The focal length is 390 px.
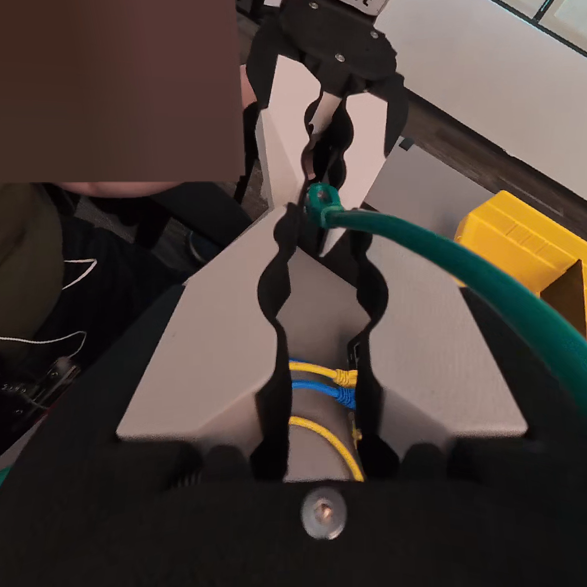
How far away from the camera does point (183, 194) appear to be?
0.57m

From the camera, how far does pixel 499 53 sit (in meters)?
2.16

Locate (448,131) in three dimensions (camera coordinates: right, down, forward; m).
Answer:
(1.080, -1.132, 2.481)

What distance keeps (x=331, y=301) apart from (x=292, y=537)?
0.37 metres

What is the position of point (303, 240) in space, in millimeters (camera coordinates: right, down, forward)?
(11, -54, 372)

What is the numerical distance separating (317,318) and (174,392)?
1.086 feet

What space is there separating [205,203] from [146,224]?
15.8cm

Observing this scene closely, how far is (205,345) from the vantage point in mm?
84

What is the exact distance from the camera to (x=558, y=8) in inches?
76.38

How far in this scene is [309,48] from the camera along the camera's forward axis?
0.632ft

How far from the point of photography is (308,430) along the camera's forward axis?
0.34m

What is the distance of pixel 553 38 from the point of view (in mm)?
1994

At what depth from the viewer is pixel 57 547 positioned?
0.06m

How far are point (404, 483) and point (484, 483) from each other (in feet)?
0.04

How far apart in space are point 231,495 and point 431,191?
629 millimetres

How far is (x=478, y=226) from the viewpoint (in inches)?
20.22

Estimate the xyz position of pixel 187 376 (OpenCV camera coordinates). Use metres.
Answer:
(-0.019, 0.015, 0.078)
